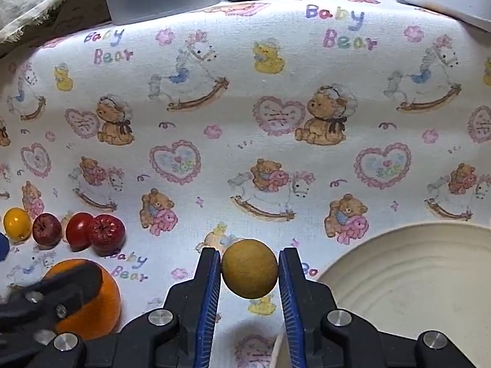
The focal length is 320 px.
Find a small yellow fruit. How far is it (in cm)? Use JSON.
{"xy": [250, 263], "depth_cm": 12.1}
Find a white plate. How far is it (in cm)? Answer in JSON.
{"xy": [469, 282], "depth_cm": 15.3}
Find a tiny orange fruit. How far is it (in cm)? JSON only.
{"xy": [92, 322], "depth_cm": 14.1}
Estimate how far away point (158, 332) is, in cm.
7.2
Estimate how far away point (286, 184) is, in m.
0.20
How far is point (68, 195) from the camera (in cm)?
23.4
